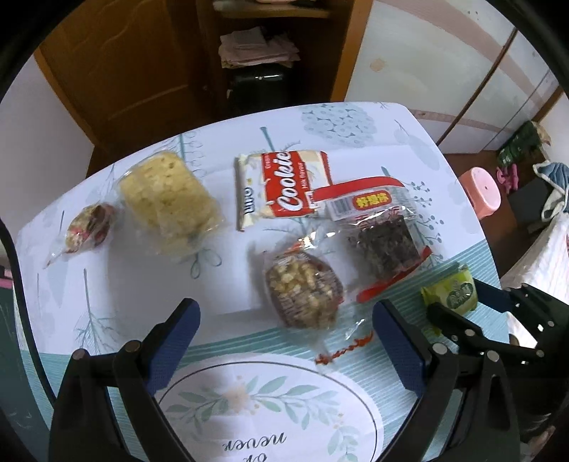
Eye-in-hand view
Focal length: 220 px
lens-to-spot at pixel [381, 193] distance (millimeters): 152
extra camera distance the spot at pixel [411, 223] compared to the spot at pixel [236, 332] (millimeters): 31
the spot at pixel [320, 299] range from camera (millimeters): 126
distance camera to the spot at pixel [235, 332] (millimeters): 141
